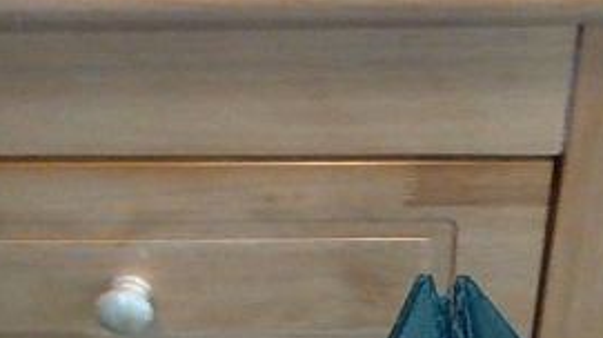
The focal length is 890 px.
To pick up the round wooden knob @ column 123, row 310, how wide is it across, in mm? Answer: ~24 mm.
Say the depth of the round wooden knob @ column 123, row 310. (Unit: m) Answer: ~0.382 m.
